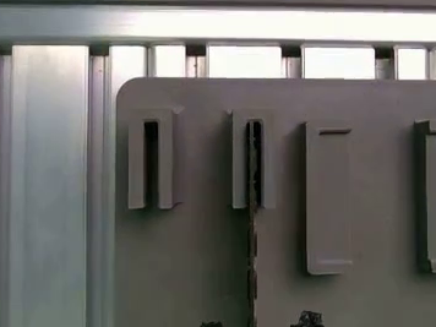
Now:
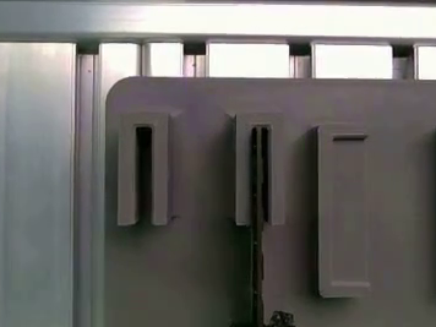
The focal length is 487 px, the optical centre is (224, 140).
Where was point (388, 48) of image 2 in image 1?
[371, 50]
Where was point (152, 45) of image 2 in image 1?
[157, 48]
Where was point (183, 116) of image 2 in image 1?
[185, 113]
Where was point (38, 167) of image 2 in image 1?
[54, 158]
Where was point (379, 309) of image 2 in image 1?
[362, 286]
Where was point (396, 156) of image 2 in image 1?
[377, 148]
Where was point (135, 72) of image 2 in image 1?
[142, 73]
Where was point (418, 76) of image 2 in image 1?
[398, 76]
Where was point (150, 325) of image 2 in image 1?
[155, 300]
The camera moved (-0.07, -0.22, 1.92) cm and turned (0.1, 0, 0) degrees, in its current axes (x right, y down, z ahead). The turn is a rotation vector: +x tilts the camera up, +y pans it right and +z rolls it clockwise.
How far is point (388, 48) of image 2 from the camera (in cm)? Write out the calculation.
Same point in image 1: (371, 50)
Lens distortion: small
Without the rotation = (371, 50) rotated by (-0.1, 0, 0) degrees = (371, 51)
Disparity in x = 371 - 388 = -17 px
Pixels from centre = 371 - 224 = 147 px
Depth = (focal length × move right - pixels from centre × move ahead) / disparity = (487 × (-0.07) - 147 × 1.92) / (-17) = (-34.09 - 282.24) / (-17) = -316.33 / (-17) = 18.6 cm
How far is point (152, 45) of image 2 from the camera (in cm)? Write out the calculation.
Same point in image 1: (157, 48)
Lens distortion: small
Without the rotation = (157, 48) rotated by (-0.1, 0, 0) degrees = (157, 49)
Disparity in x = 157 - 152 = 5 px, too small to triangulate
Depth ≈ 18.1 cm
